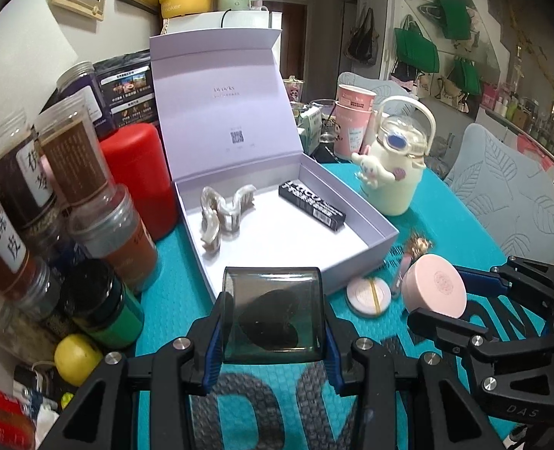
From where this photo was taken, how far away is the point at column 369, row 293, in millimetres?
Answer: Estimated at 242 millimetres.
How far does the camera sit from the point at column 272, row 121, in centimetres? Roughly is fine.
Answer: The point at column 272, row 121 sits about 36 centimetres away.
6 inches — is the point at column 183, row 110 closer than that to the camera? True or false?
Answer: False
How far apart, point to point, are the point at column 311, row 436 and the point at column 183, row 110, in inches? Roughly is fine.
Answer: Looks like 17 inches.
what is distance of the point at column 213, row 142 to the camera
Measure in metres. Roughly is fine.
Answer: The depth is 0.33 metres.
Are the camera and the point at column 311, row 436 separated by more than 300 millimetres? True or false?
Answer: False
